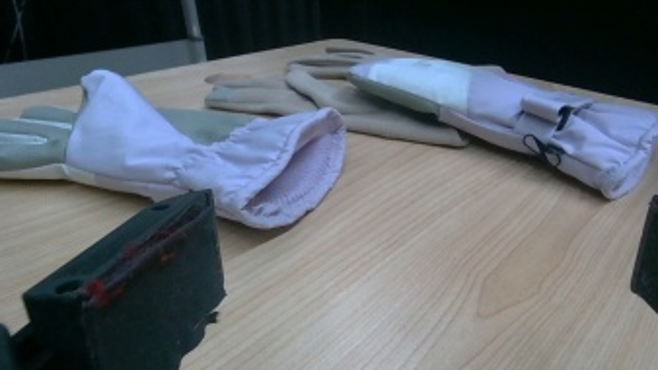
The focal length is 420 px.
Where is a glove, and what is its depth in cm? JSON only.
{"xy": [588, 137], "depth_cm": 26.5}
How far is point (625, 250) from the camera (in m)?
0.219
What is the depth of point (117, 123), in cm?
24.8
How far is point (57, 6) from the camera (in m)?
0.990
